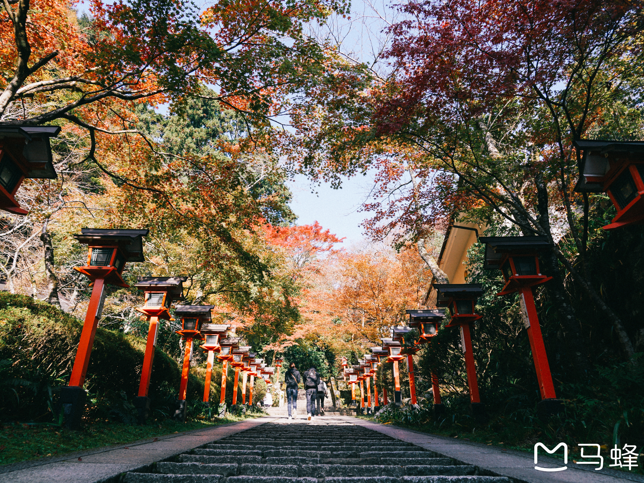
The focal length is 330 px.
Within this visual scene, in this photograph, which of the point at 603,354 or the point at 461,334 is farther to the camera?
the point at 461,334

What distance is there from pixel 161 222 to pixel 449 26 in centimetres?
788

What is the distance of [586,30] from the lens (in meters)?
5.38

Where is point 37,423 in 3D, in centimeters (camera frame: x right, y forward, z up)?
(-383, 432, -245)

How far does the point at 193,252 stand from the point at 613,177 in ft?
42.8

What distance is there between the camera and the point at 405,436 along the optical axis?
636 centimetres

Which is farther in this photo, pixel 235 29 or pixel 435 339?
pixel 435 339

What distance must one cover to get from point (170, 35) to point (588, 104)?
779 centimetres

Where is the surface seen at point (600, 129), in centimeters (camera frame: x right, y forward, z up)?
(681, 830, 275)

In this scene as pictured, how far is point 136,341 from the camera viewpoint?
26.4 feet

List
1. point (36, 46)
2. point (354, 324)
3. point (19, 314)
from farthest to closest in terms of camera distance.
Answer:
point (354, 324)
point (36, 46)
point (19, 314)

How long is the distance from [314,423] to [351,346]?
1121 centimetres

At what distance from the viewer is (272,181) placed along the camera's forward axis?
1270 centimetres

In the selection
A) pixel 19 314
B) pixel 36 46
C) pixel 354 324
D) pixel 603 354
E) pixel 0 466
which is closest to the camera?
pixel 0 466

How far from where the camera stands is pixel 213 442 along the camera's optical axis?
14.7ft

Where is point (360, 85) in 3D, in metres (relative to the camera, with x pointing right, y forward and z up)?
(0.87, 7.73, 3.64)

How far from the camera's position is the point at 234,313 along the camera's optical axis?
1765 cm

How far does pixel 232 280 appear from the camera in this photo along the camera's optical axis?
31.6ft

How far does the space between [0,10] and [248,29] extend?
6.86 metres

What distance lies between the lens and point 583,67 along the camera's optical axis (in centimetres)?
601

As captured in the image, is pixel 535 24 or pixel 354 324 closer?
pixel 535 24

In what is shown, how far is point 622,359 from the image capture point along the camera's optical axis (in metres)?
5.55

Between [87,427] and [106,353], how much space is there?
1.64m
